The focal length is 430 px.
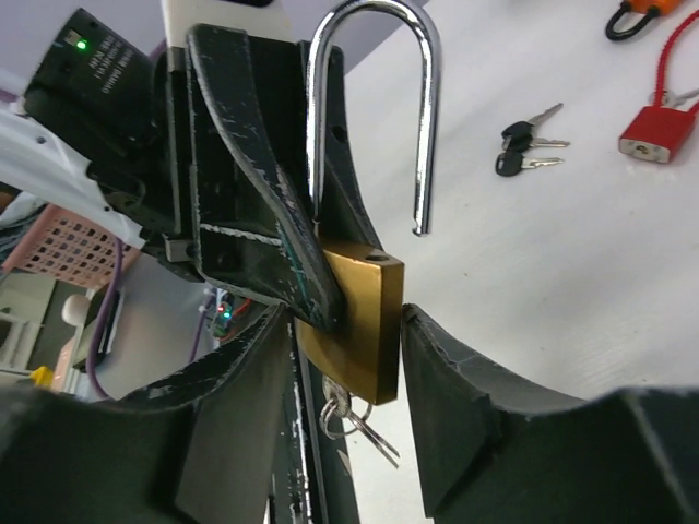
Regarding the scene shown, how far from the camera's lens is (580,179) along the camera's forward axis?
320 millimetres

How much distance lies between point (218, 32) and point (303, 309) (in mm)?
106

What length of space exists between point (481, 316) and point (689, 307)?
0.414 ft

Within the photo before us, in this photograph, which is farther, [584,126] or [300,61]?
[584,126]

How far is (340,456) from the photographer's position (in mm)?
350

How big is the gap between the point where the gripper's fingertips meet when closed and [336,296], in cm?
2.2

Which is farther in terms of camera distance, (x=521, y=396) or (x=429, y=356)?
(x=429, y=356)

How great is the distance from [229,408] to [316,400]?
0.335 m

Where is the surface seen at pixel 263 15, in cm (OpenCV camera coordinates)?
(-3.7, -10.7, 18.2)

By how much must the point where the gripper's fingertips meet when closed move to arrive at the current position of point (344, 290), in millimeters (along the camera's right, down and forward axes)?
(0, -9, -20)

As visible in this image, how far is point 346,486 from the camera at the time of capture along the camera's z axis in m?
0.334

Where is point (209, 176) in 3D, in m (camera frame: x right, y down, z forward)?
(-0.056, -0.035, 0.170)

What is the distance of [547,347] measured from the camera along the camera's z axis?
0.926 ft

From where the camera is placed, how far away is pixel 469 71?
454 mm

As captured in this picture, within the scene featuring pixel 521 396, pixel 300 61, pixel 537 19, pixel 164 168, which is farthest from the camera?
pixel 537 19

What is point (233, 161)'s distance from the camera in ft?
0.567

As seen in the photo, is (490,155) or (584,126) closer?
(584,126)

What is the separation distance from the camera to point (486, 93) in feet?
1.386

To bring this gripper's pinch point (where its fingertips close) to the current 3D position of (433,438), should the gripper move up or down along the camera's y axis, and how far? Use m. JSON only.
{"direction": "down", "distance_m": 0.023}

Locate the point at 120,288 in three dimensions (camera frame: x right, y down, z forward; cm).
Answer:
(-43.5, 4.8, 80.5)

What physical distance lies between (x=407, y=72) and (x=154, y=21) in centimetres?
36.3

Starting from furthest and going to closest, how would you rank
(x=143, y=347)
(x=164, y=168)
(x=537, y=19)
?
1. (x=143, y=347)
2. (x=537, y=19)
3. (x=164, y=168)

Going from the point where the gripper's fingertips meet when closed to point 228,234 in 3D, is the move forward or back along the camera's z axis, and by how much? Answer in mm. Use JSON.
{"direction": "forward", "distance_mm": 23}

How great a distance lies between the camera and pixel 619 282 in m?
0.272

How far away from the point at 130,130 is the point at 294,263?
0.478ft

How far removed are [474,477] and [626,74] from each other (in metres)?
0.379

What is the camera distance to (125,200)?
11.37 inches
